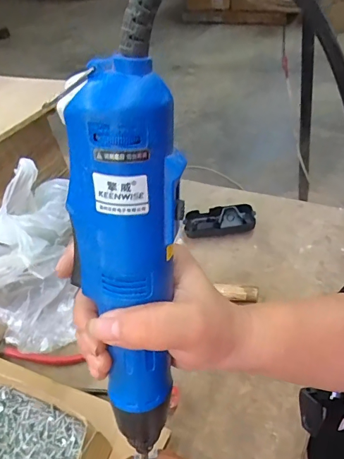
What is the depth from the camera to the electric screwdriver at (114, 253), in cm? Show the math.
Edges: (116, 53), (149, 451)
Real size parallel to the image plane ≈ 20.5 cm
Size in pixels = √((149 - 116)² + (451 - 53)²) = 399 px
Focal length ≈ 400 px
Distance from the camera = focal length · real size / size in pixels = 400 · 20.5 / 399 = 20.6 cm
